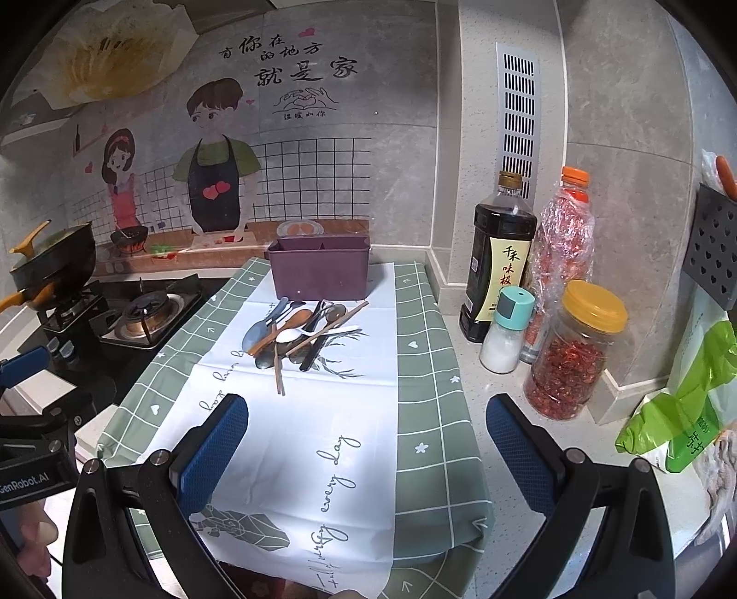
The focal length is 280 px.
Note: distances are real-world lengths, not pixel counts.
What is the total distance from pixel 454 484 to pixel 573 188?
371mm

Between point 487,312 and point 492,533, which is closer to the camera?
point 492,533

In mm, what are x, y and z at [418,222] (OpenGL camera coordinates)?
(119, 210, -627)

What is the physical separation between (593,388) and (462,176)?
1.183 feet

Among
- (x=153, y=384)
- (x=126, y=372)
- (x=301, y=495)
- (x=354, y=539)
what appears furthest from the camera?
(x=126, y=372)

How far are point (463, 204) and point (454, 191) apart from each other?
29 millimetres

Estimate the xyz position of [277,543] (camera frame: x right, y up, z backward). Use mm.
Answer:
(-77, -198, -175)

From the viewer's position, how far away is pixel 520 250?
34.8 cm

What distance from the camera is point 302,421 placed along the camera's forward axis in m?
0.305

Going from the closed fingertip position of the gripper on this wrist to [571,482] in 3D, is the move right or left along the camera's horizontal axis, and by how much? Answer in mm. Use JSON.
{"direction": "right", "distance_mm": 54}

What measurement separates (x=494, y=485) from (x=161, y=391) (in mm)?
433

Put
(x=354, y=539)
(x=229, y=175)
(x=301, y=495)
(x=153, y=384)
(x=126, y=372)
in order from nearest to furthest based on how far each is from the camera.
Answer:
1. (x=354, y=539)
2. (x=301, y=495)
3. (x=153, y=384)
4. (x=126, y=372)
5. (x=229, y=175)

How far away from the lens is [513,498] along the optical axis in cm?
21.5

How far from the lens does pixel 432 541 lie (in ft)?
0.563

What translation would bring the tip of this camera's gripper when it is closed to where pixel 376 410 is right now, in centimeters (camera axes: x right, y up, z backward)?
(0.9, -7.8, -19.1)

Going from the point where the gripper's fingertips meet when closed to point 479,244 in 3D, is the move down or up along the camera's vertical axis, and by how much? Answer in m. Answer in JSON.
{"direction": "up", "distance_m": 0.133}

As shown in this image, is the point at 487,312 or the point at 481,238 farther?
the point at 487,312

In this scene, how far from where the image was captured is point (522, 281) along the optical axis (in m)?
0.377

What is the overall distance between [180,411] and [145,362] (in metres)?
0.149

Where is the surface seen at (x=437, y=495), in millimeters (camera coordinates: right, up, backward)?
(63, -162, -209)

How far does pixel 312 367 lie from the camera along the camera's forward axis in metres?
0.387

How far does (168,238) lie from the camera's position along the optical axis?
2.173 ft

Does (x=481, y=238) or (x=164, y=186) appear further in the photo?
(x=164, y=186)

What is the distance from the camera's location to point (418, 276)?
0.585 meters

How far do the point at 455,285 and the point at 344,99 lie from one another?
1.505 ft

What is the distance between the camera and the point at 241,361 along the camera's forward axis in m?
0.385

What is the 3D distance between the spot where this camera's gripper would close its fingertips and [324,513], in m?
0.166
